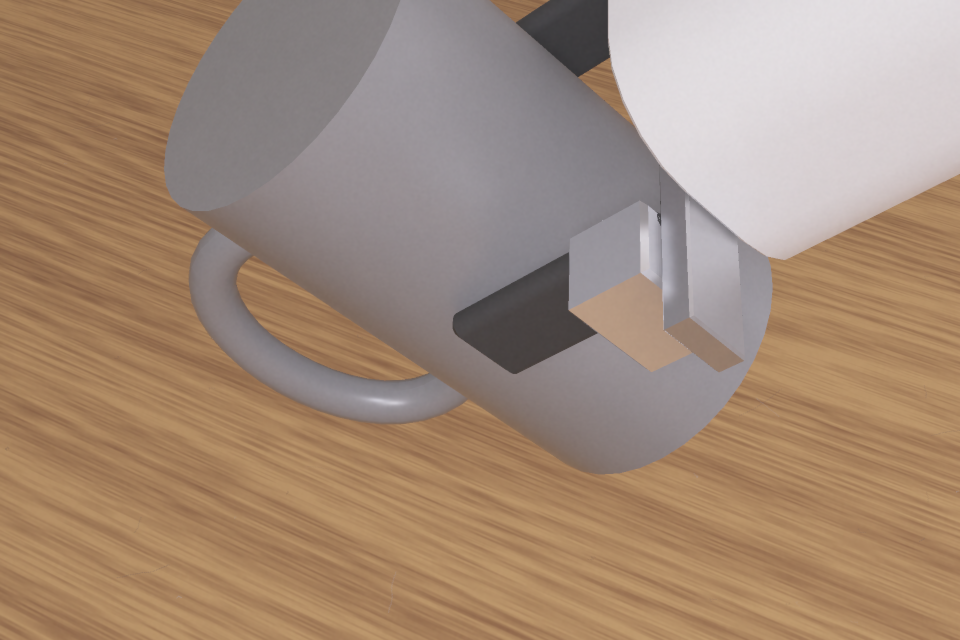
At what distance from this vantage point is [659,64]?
26.8 cm

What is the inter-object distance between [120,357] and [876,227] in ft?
1.35

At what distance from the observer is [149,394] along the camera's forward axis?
806 mm

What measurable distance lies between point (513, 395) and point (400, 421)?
5.3 centimetres

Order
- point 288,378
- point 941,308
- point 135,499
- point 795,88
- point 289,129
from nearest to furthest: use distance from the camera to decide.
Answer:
point 795,88 → point 289,129 → point 288,378 → point 135,499 → point 941,308

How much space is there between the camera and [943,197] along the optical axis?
94.0cm

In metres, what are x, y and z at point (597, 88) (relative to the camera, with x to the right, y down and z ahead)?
(0.073, -0.144, 1.037)

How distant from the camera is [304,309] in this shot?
33.81 inches

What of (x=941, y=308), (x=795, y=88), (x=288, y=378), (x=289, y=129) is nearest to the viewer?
(x=795, y=88)

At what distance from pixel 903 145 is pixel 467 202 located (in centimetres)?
7.5

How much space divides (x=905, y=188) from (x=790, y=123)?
1.02 inches

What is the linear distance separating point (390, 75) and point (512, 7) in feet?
2.83

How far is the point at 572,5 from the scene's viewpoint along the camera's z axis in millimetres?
332

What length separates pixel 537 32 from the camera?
338 millimetres

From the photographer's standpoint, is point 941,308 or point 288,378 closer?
point 288,378

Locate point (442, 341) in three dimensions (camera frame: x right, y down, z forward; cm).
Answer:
(-0.7, 0.4, 31.4)

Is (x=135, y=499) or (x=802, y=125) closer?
(x=802, y=125)

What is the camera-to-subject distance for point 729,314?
10.67 inches

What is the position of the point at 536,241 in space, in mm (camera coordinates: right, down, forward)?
(10, -14, 302)

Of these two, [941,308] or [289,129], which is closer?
[289,129]

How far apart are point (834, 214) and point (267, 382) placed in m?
0.14

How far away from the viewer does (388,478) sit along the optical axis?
2.489ft

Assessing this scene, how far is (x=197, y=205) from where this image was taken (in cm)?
29.6
